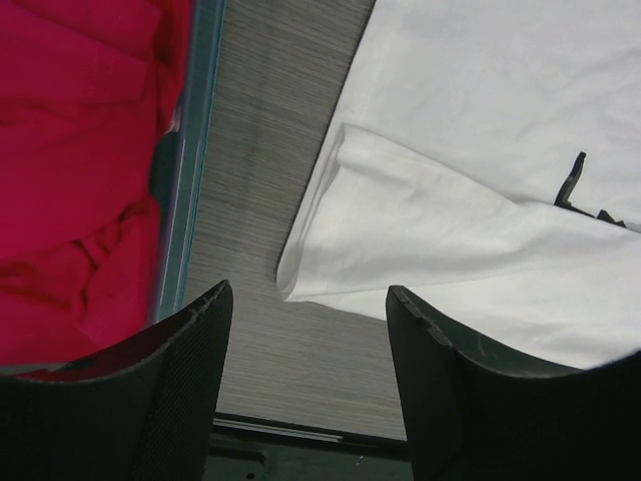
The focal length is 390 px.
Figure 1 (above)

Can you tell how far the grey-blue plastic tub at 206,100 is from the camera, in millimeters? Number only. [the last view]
179
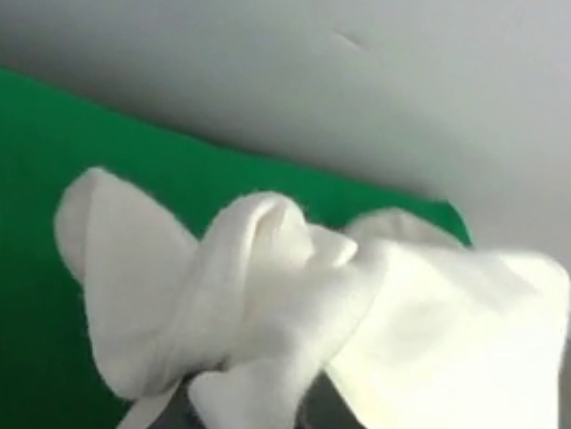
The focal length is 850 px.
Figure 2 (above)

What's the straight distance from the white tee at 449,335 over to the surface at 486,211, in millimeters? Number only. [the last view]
134
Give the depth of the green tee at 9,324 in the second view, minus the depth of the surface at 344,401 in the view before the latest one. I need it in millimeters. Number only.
-118
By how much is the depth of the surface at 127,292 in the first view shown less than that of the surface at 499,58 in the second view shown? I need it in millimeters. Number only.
32
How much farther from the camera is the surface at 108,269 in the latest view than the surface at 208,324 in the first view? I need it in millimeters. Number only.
43
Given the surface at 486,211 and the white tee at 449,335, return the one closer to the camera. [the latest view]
white tee at 449,335
